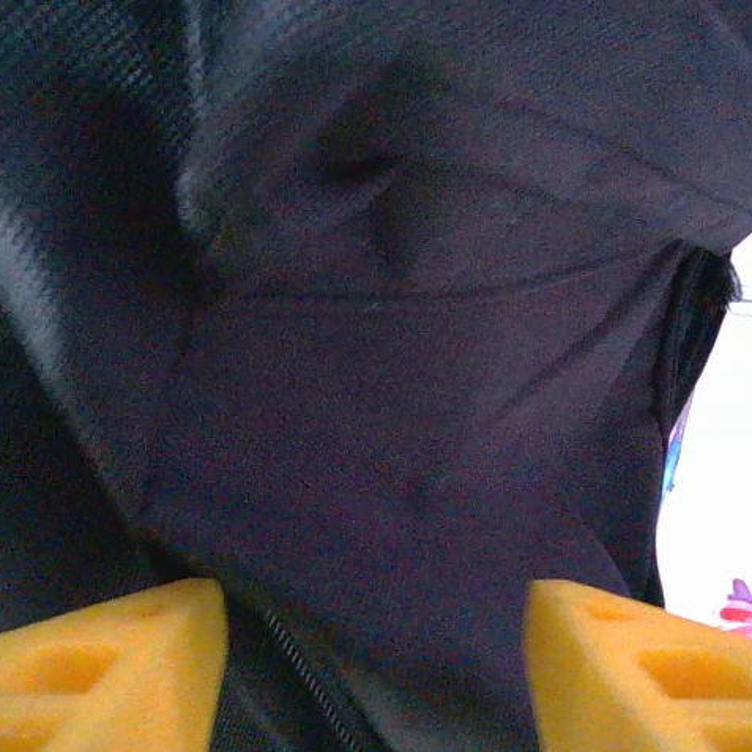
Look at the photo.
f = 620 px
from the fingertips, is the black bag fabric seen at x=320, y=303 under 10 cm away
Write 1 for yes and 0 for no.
1
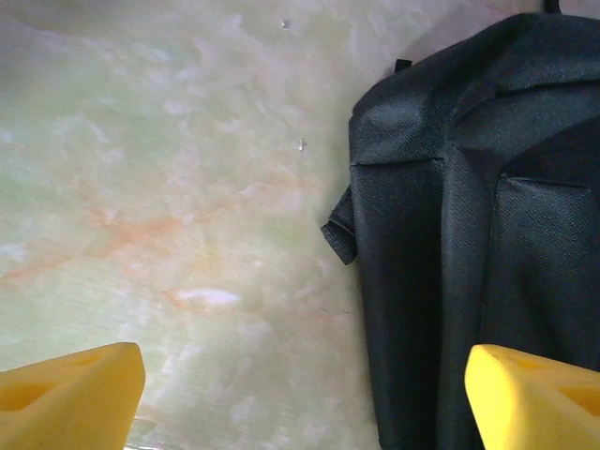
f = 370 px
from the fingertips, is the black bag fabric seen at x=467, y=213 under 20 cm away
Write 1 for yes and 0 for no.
1
